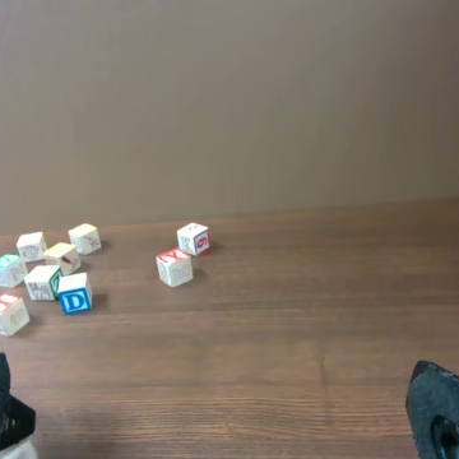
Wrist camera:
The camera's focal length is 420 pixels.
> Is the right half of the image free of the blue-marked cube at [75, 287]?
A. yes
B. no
A.
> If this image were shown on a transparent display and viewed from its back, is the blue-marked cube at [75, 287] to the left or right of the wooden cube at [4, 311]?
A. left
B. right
A.
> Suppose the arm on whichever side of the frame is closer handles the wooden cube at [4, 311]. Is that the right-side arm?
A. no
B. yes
A.
